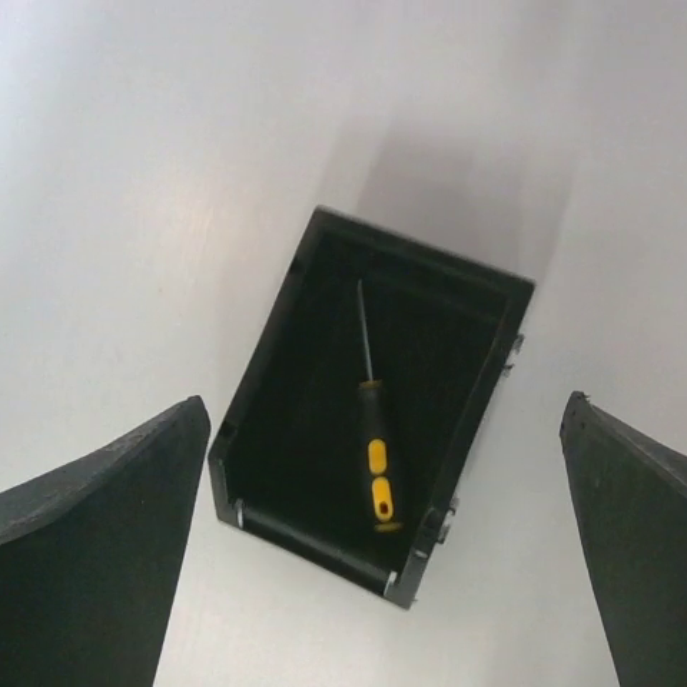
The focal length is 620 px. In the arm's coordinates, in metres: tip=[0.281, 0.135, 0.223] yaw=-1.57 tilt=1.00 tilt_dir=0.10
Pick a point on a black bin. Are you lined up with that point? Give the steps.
Black bin: at (265, 347)
Where the gripper would land if lowered vertically: (441, 409)
Gap right in the picture ~ -0.081 m
Gap up in the picture ~ 0.031 m
Picture right, in the arm's axes = (cos(yaw), sin(yaw)) = (cos(-1.57), sin(-1.57)) = (0.001, -1.000)
Picture up, in the arm's axes = (-sin(yaw), cos(yaw)) = (1.000, 0.001)
Move = gap right * picture right + gap up * picture up = -0.081 * (0.001, -1.000) + 0.031 * (1.000, 0.001) = (0.031, 0.081) m
Target = tip + move = (0.281, 0.135) + (0.031, 0.081) = (0.312, 0.216) m
Length of the move = sqrt(0.031**2 + 0.081**2) = 0.087 m
Lined up (within 0.02 m)? 0.087 >= 0.02, so no
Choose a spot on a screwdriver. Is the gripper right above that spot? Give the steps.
Screwdriver: at (372, 448)
Where the gripper would land if lowered vertically: (441, 409)
Gap right in the picture ~ -0.037 m
Gap up in the picture ~ -0.021 m
Picture right, in the arm's axes = (cos(yaw), sin(yaw)) = (cos(-1.57), sin(-1.57)) = (0.001, -1.000)
Picture up, in the arm's axes = (-sin(yaw), cos(yaw)) = (1.000, 0.001)
Move = gap right * picture right + gap up * picture up = -0.037 * (0.001, -1.000) + (-0.021) * (1.000, 0.001) = (-0.021, 0.037) m
Target = tip + move = (0.281, 0.135) + (-0.021, 0.037) = (0.260, 0.172) m
Length of the move = sqrt((-0.021)**2 + 0.037**2) = 0.043 m
Lined up (within 0.02 m)? 0.043 >= 0.02, so no
